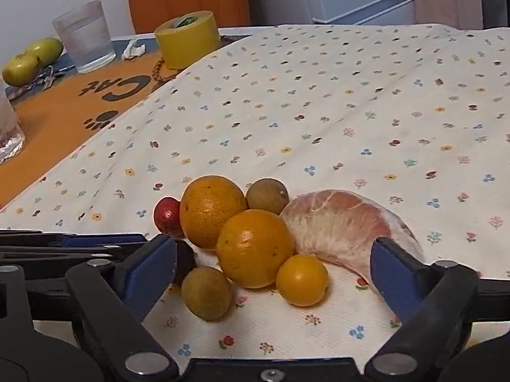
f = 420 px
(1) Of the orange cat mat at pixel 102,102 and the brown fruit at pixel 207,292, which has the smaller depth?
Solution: brown fruit
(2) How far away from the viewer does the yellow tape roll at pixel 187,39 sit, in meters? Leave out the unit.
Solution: 0.496
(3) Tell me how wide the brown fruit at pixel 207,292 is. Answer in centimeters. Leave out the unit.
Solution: 2.8
